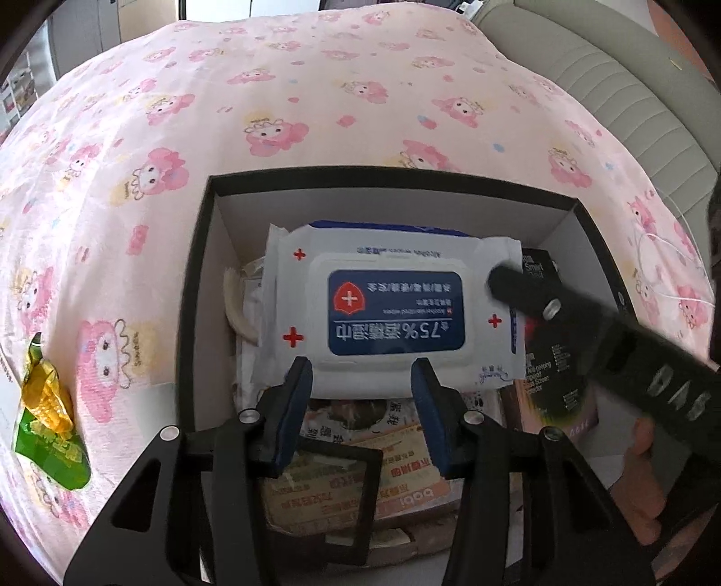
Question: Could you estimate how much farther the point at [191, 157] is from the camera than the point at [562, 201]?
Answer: 0.058 m

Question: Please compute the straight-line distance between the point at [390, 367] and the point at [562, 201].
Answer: 0.205 m

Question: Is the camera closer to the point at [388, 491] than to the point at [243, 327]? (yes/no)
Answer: yes

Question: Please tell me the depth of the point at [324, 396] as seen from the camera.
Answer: 0.137 m

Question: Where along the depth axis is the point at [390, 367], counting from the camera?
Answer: 0.138 m

